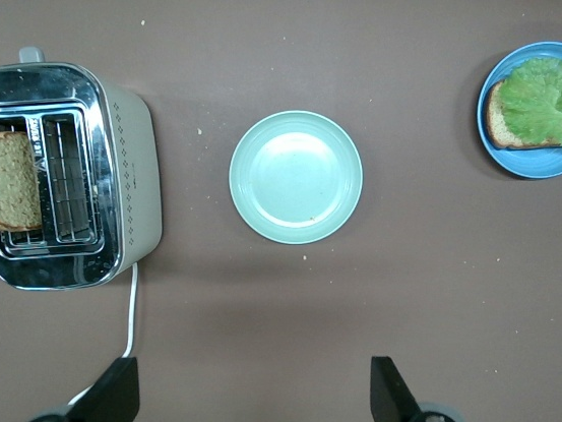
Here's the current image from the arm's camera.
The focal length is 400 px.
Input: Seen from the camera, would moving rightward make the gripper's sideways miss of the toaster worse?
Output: Yes
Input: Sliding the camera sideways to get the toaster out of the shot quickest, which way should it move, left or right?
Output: Right
